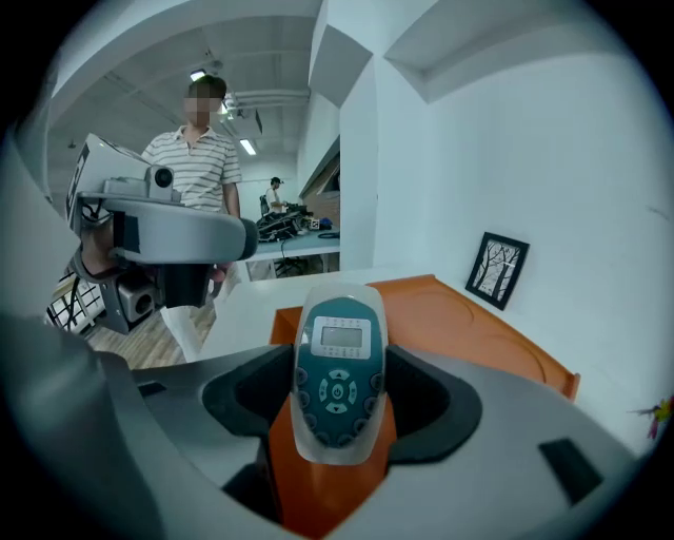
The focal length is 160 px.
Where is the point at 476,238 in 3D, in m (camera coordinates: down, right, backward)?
(-0.076, 0.350, -0.325)

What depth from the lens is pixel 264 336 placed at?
22.6 cm

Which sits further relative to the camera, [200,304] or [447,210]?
[447,210]

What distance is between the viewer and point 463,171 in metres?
0.32

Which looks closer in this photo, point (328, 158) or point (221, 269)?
point (221, 269)

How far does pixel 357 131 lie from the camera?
0.48 meters

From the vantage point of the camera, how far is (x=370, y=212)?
47.9 cm

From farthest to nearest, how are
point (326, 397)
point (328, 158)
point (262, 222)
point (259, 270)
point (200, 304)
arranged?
point (259, 270) → point (328, 158) → point (262, 222) → point (200, 304) → point (326, 397)

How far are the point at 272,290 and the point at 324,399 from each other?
326 mm

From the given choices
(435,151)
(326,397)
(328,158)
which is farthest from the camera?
(328,158)

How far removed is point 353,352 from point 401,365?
29 mm

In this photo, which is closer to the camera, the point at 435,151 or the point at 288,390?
the point at 288,390

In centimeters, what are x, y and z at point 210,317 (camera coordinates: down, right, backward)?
(51.9, -135.8, -137.7)

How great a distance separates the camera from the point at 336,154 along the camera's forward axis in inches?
47.73

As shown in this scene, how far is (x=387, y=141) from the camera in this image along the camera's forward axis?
14.55 inches

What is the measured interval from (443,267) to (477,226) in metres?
0.16

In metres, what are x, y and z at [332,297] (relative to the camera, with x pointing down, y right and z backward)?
(0.019, -0.004, -0.104)

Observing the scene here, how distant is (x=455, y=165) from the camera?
337 millimetres

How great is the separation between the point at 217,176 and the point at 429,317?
3.528 ft

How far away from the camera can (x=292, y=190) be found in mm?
4785

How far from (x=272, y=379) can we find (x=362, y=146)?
0.63 metres

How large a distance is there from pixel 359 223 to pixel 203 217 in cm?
55.7

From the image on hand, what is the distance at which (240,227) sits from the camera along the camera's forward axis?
7.5 cm
